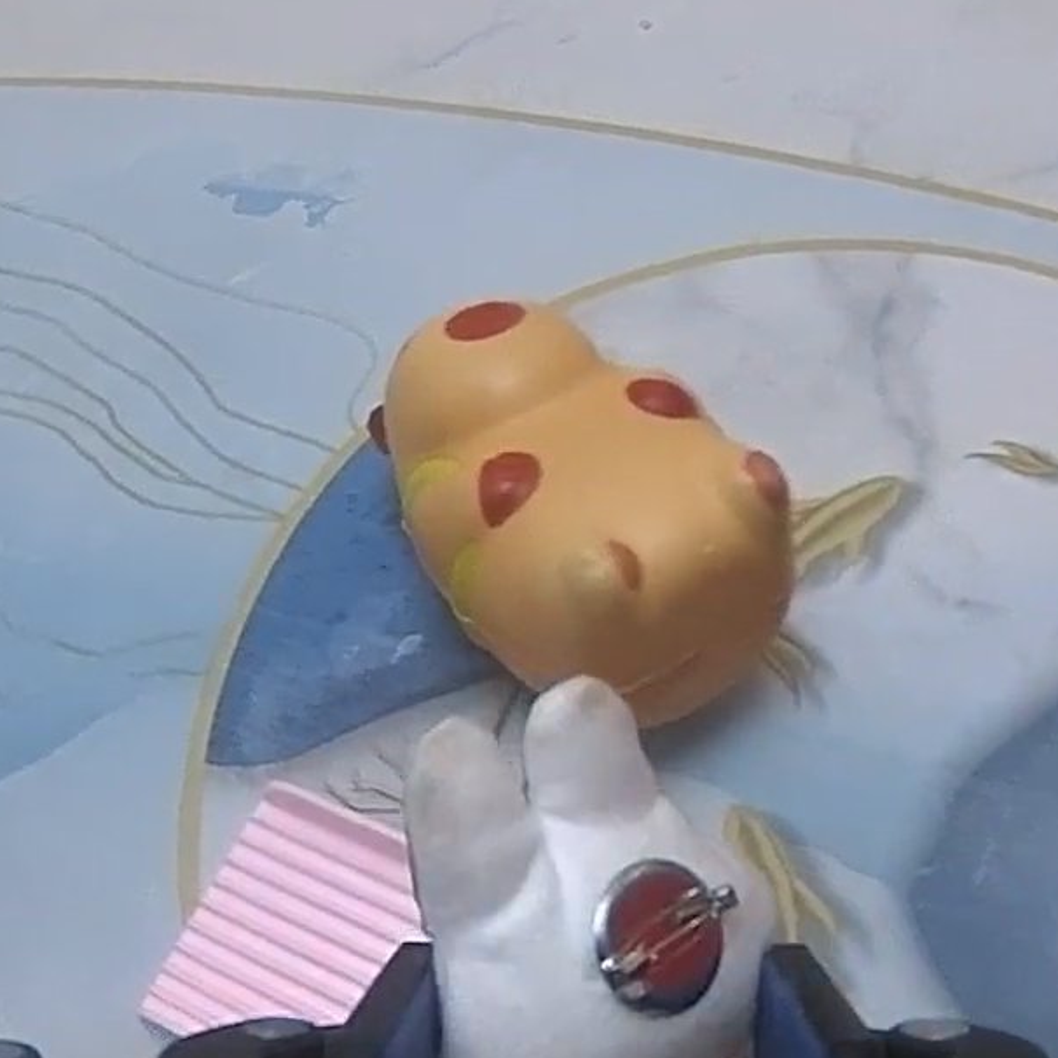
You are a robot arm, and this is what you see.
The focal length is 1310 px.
* **marble table visible:** yes
* **white plush toy position in the image:** (566,996)
* **pink ribbed tray position in the image:** (287,915)
* **red pin badge (x, y):** (660,934)
